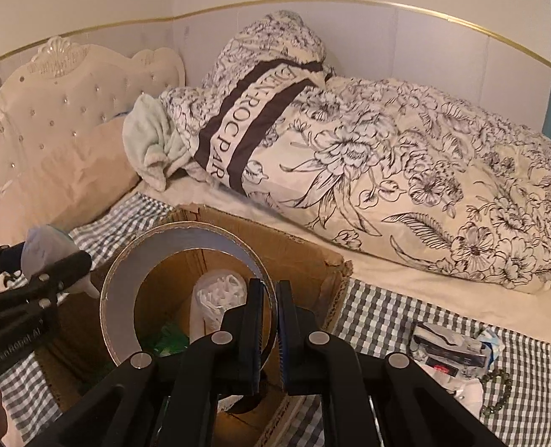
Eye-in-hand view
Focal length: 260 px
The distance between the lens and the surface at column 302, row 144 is 17.3 in.
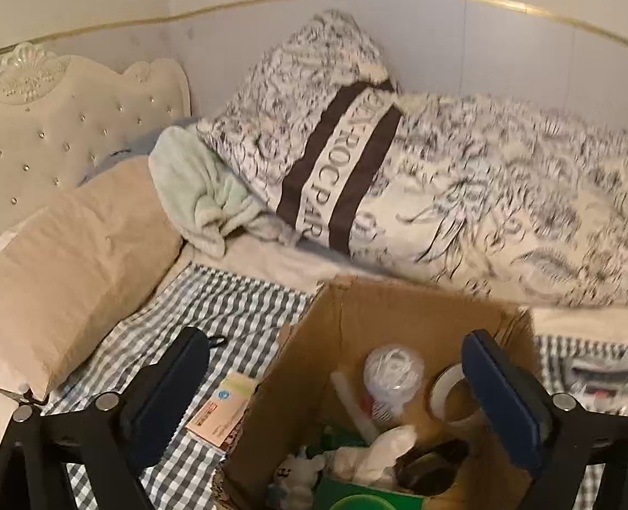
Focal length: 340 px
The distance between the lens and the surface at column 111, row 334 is 17.4 in.
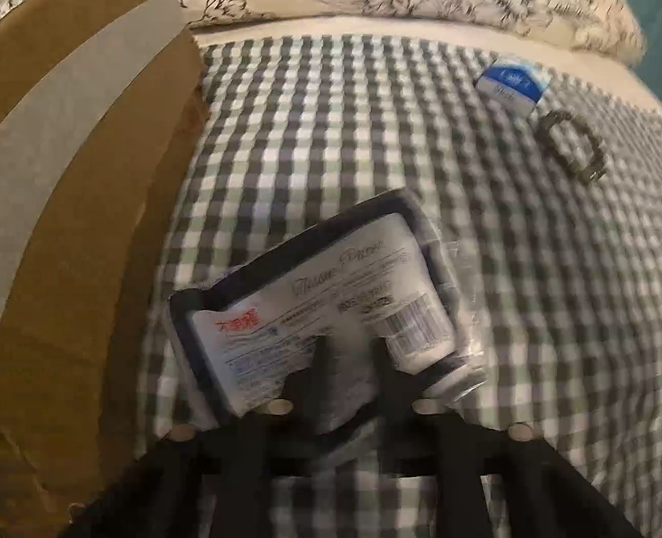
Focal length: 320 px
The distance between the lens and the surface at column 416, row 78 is 8.7 in.
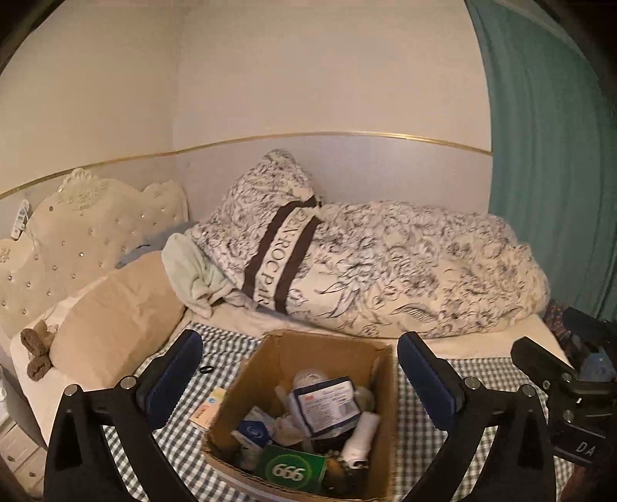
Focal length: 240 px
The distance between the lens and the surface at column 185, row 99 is 50.0 in.
